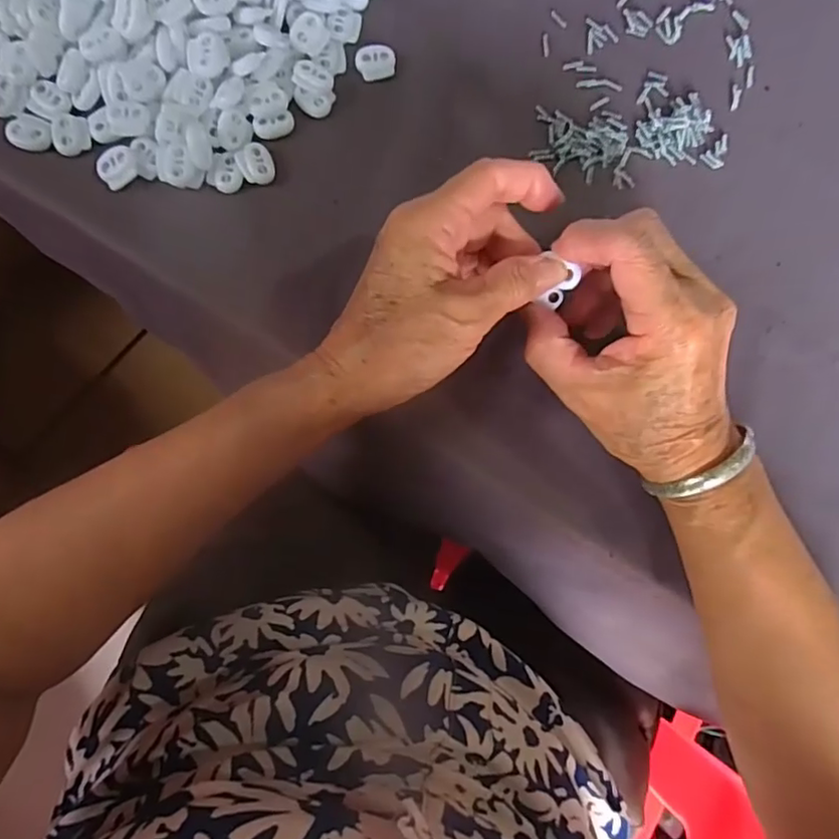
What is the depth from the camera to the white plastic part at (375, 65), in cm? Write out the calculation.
Edge pixels: (354, 62), (396, 62)
Real size across the view ≈ 2.4 cm
Size in pixels = 396 − 354 = 42 px
Focal length ≈ 590 px
Depth = focal length × real size ÷ size in pixels = 590 × 2.4 ÷ 42 = 33.7 cm
